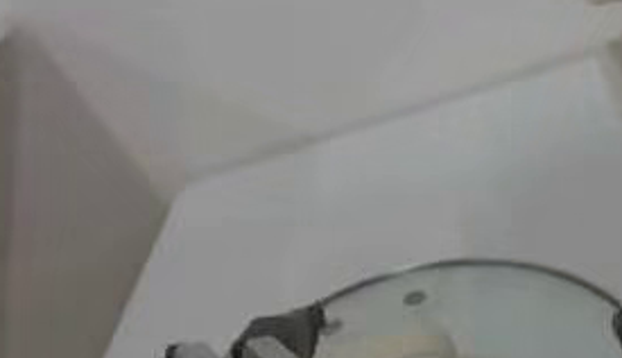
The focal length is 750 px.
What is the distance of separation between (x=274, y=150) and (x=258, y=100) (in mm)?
54

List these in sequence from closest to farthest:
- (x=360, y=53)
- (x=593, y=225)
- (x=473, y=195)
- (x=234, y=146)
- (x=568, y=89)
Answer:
(x=593, y=225)
(x=473, y=195)
(x=568, y=89)
(x=360, y=53)
(x=234, y=146)

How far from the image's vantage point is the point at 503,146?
1.939ft

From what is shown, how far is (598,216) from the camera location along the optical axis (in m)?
0.470

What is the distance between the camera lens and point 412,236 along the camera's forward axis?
53.4 cm

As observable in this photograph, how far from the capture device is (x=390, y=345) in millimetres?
338

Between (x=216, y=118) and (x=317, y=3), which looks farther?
(x=216, y=118)

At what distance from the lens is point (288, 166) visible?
706 mm

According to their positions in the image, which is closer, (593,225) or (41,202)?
(593,225)

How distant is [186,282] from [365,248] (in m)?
0.147

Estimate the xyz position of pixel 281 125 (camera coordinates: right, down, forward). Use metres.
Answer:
(-0.026, -0.052, 0.739)

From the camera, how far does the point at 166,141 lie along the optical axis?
76.1cm

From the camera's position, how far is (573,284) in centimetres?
42.2

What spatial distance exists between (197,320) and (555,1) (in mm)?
407

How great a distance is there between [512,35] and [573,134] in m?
0.145

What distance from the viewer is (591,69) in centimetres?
63.8

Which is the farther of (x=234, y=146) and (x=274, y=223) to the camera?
(x=234, y=146)

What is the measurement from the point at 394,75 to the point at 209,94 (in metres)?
0.177

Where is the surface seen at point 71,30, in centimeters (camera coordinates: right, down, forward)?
(-21.3, -13.5, 71.4)

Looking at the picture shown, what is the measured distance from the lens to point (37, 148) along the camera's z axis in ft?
2.552

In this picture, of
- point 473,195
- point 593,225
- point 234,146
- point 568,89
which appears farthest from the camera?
point 234,146

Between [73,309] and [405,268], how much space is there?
49.6cm

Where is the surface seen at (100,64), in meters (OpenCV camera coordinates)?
(-0.191, -0.107, 0.727)
